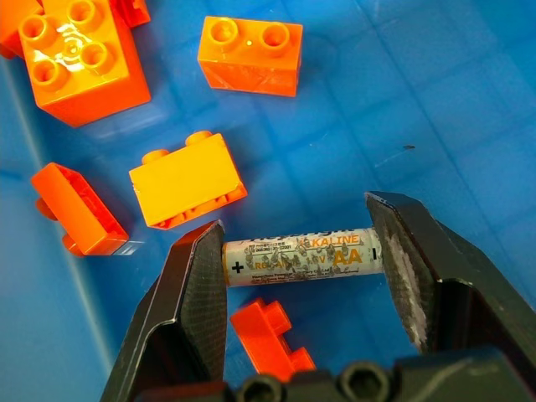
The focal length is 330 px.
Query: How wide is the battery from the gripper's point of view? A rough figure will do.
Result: 13 millimetres
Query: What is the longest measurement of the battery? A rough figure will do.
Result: 46 millimetres
